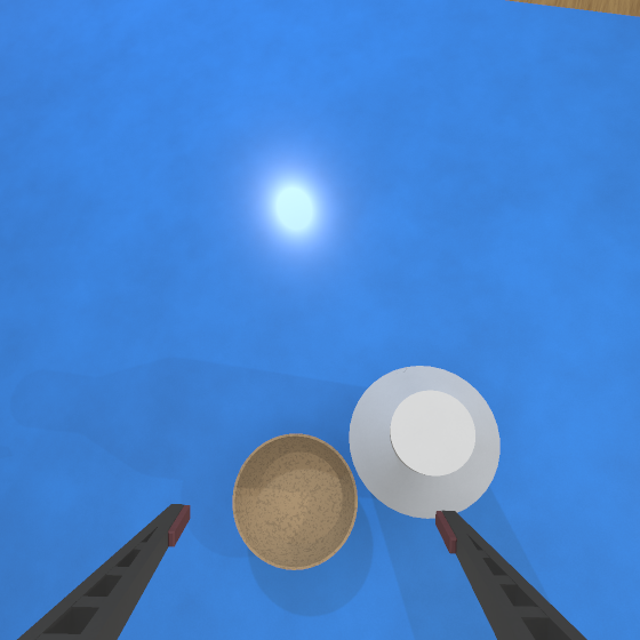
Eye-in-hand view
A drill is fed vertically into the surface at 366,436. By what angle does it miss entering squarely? 53°.
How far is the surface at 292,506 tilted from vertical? 90°.
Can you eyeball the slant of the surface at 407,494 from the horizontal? 53°.
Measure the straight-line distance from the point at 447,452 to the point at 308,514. 14.8 centimeters.
